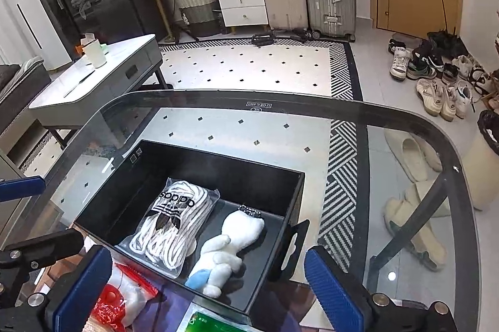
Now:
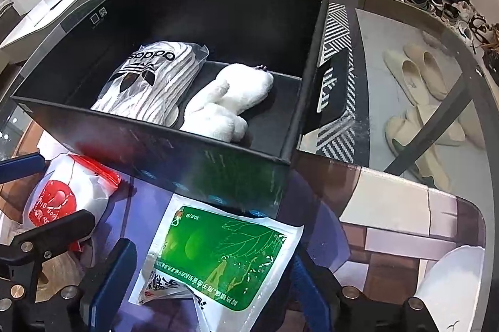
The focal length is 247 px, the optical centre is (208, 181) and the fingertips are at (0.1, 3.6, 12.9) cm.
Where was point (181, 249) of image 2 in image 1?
out of view
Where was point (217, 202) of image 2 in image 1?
[218, 313]
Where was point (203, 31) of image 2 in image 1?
[217, 178]
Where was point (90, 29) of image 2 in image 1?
[129, 167]
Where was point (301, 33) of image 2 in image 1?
[284, 193]
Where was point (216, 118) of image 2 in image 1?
[220, 264]
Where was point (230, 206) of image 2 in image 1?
[225, 316]
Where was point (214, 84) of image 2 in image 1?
[220, 238]
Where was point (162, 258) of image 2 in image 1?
out of view
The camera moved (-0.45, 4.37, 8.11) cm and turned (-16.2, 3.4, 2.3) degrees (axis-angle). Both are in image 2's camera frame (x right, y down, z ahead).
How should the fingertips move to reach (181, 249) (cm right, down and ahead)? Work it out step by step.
Same point in image 1: out of view, so can't triangulate
Depth ≈ 11.8 cm
Right of the camera ≈ -1.3 cm
Down from the camera ≈ 3.4 cm
Offset = (right, down, depth) - fingertips = (-1.3, 3.4, 11.8) - (0.1, 3.6, 12.9) = (-1.4, -0.2, -1.1) cm
Would the fingertips close on that exact spot? yes
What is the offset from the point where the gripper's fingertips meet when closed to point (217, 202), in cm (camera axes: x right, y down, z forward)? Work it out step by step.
Same point in image 1: (218, 313)
Lens distortion: too large to triangulate
Depth ≈ 12.7 cm
Right of the camera = (x - centre x) × depth / focal length = (217 - 208) × 12.7 / 247 = 0.5 cm
Down from the camera = (y - centre y) × depth / focal length = (202 - 181) × 12.7 / 247 = 1.1 cm
Offset = (right, down, depth) - fingertips = (0.5, 1.1, 12.7) - (0.1, 3.6, 12.9) = (0.4, -2.5, -0.2) cm
Would the fingertips close on that exact spot? no
